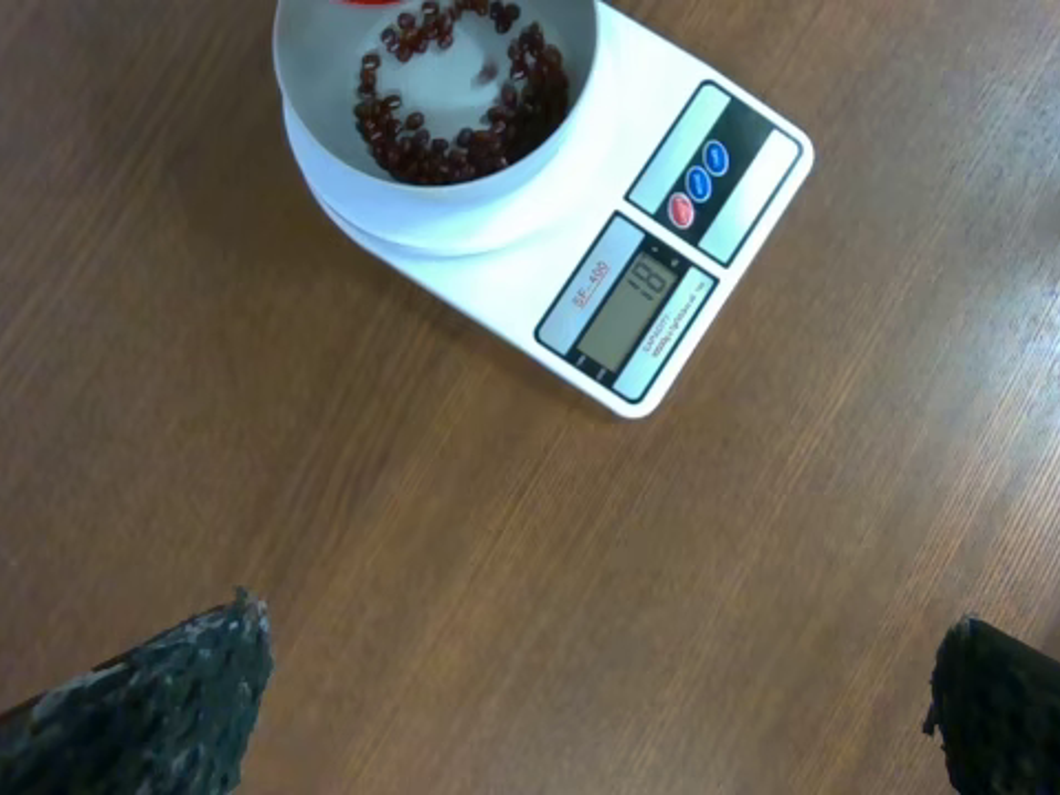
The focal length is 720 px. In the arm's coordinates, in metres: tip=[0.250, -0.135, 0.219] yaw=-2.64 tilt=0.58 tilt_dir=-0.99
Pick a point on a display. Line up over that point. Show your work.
Display: pixel (634, 301)
Spot straight below the gripper: (635, 535)
Offset right in the picture ≈ -0.001 m
Offset up in the picture ≈ 0.103 m
Picture right, in the arm's axes = (cos(yaw), sin(yaw)) = (cos(-2.64), sin(-2.64)) = (-0.877, -0.481)
Picture up, in the arm's axes = (-sin(yaw), cos(yaw)) = (0.481, -0.877)
Move = offset right * picture right + offset up * picture up = -0.001 * (-0.877, -0.481) + 0.103 * (0.481, -0.877) = (0.050, -0.090) m
New position = tip + move = (0.250, -0.135) + (0.050, -0.090) = (0.300, -0.225) m
Length of the move = sqrt(0.050^2 + (-0.090)^2) = 0.103 m
Already lined up (within 0.02 m)? 0.103 >= 0.02, so no
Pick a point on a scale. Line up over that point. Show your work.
Scale: pixel (590, 263)
Spot straight below the gripper: (635, 535)
Offset right in the picture ≈ -0.021 m
Offset up in the picture ≈ 0.118 m
Picture right, in the arm's axes = (cos(yaw), sin(yaw)) = (cos(-2.64), sin(-2.64)) = (-0.877, -0.481)
Picture up, in the arm's axes = (-sin(yaw), cos(yaw)) = (0.481, -0.877)
Move = offset right * picture right + offset up * picture up = -0.021 * (-0.877, -0.481) + 0.118 * (0.481, -0.877) = (0.075, -0.093) m
New position = tip + move = (0.250, -0.135) + (0.075, -0.093) = (0.325, -0.228) m
Length of the move = sqrt(0.075^2 + (-0.093)^2) = 0.119 m
Already lined up (within 0.02 m)? 0.119 >= 0.02, so no
